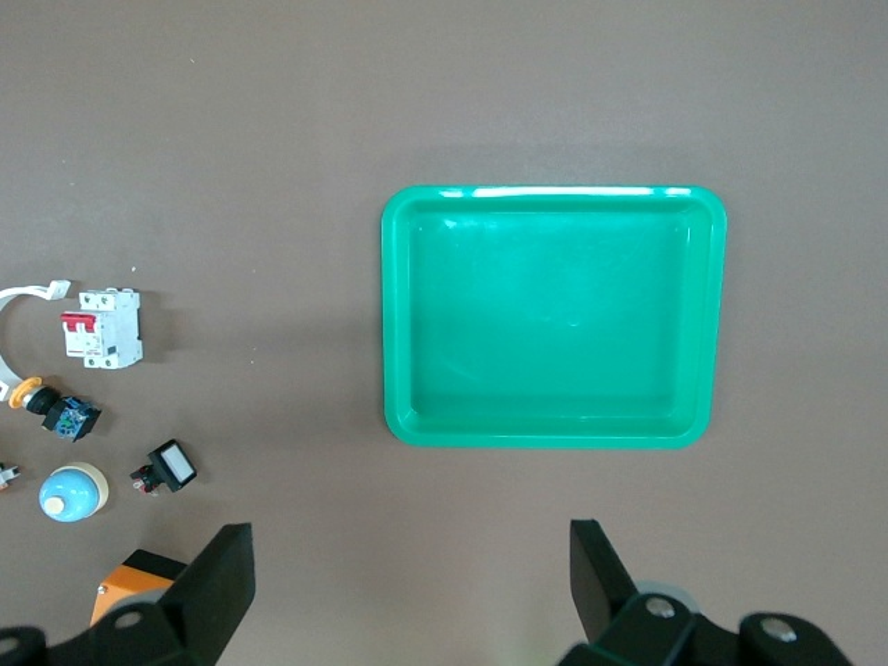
displacement to the tray @ (550, 312), fingertip origin, gripper axes
=> Right 121 millimeters / up 37 millimeters / forward 399 millimeters.
